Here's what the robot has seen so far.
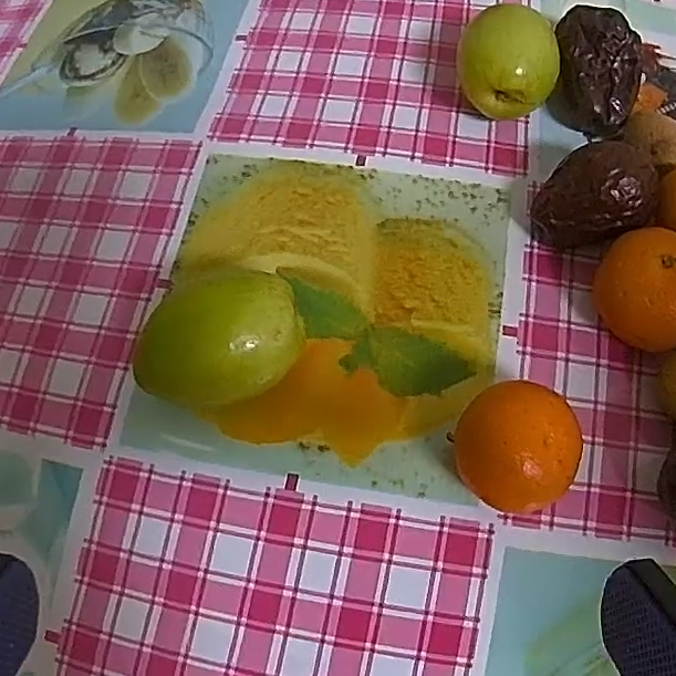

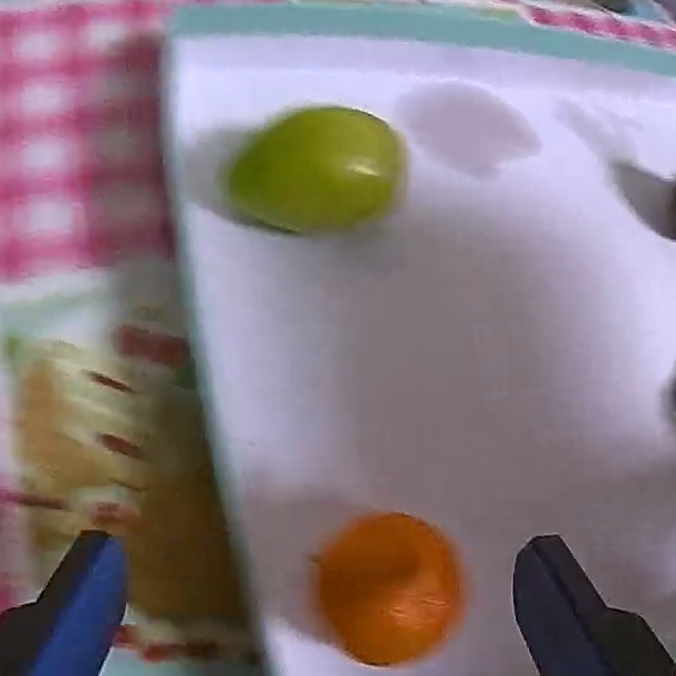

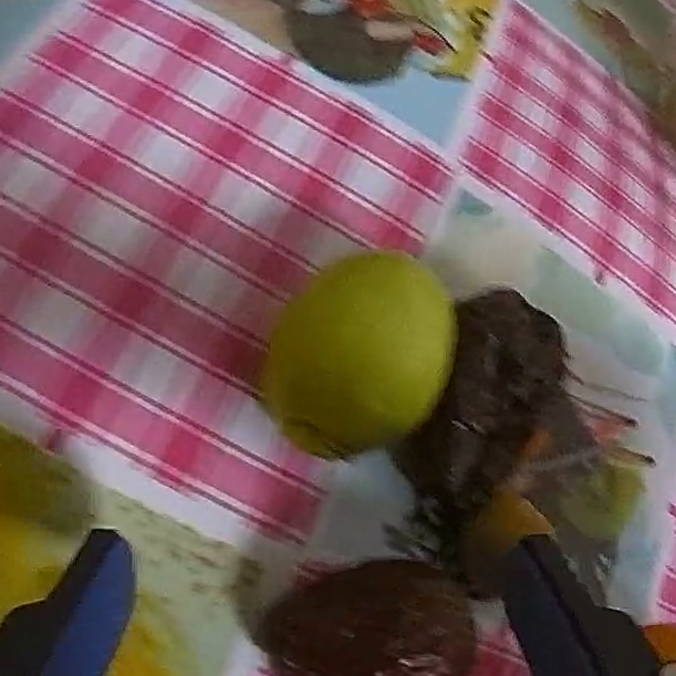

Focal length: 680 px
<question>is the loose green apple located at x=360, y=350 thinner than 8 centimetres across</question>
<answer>yes</answer>
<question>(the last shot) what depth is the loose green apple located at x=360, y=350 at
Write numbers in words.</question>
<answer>thirteen centimetres</answer>
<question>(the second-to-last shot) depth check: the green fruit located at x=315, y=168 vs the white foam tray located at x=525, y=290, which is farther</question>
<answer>the white foam tray</answer>
